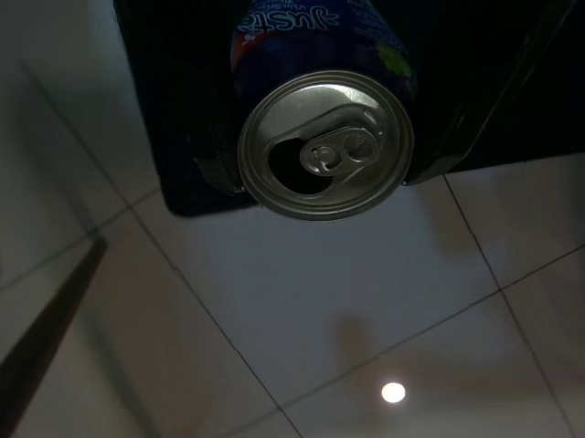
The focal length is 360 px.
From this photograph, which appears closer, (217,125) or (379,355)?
(217,125)

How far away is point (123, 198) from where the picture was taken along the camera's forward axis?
0.736 m

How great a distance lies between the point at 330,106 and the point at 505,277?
889 mm

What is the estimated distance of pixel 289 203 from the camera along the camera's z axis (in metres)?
0.095

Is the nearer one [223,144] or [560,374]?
[223,144]

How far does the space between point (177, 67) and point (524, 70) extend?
0.061 metres

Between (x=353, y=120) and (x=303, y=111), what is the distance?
11mm

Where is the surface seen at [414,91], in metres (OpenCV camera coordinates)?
(0.028, -0.030, 0.081)

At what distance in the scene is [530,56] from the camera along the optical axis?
6.1 cm

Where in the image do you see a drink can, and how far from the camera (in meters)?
(322, 137), 0.079 meters

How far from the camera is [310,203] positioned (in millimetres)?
94

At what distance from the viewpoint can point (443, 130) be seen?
7.6 centimetres

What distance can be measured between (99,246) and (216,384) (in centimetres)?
41.5

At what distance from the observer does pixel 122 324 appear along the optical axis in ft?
2.656

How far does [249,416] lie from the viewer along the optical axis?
34.17 inches

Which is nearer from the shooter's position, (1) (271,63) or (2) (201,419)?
(1) (271,63)

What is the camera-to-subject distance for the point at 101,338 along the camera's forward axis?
81.7 cm

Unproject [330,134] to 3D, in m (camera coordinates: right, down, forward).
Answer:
(0.008, -0.020, 0.078)
